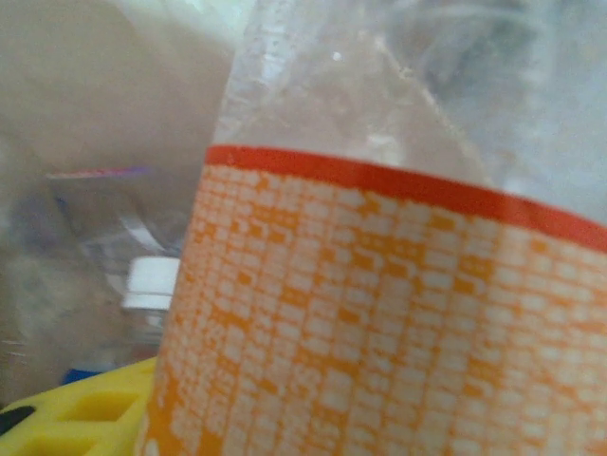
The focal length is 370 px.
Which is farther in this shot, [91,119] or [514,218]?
[91,119]

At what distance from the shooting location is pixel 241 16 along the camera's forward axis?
0.127 m

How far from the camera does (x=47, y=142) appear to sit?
0.171 m

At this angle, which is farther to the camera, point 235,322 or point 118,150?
point 118,150

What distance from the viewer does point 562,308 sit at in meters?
0.051

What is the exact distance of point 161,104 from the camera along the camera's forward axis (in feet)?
0.544

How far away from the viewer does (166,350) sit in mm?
65

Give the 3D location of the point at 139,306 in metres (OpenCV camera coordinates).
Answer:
(-0.065, 0.031, 0.142)

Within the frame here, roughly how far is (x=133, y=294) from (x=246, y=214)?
0.110m

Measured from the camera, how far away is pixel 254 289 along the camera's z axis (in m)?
0.055

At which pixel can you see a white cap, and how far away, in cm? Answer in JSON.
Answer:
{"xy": [152, 285], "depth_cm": 14.5}

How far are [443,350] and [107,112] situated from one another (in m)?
0.173

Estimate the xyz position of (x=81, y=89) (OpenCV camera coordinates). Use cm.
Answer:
(-9.4, -5.6, 15.2)

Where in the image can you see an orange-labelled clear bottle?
[399, 313]

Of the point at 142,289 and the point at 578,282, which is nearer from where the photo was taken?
the point at 578,282

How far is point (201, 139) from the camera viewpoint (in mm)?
185

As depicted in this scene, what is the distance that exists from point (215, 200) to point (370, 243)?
1.07 inches

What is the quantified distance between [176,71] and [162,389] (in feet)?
0.422

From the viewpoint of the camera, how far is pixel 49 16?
0.403 feet
